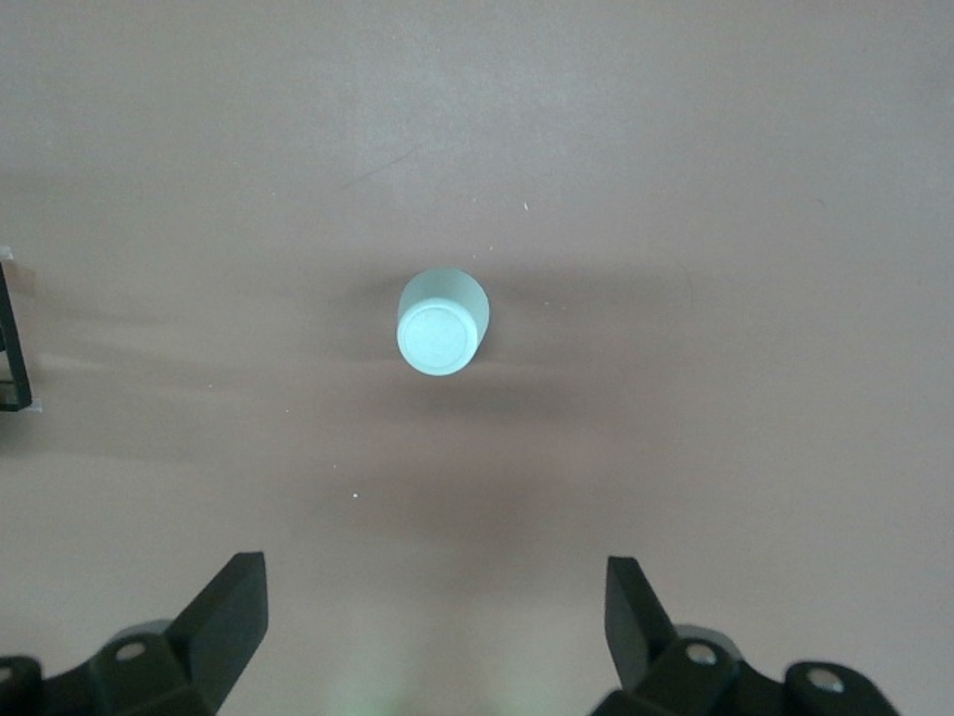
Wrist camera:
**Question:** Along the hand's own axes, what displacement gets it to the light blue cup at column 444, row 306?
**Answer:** left: 1.1 cm / up: 6.9 cm / forward: 23.8 cm

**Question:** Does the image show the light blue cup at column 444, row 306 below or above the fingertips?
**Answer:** above

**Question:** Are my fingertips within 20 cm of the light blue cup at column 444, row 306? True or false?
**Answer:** false

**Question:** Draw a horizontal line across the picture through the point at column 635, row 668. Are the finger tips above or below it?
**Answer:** above

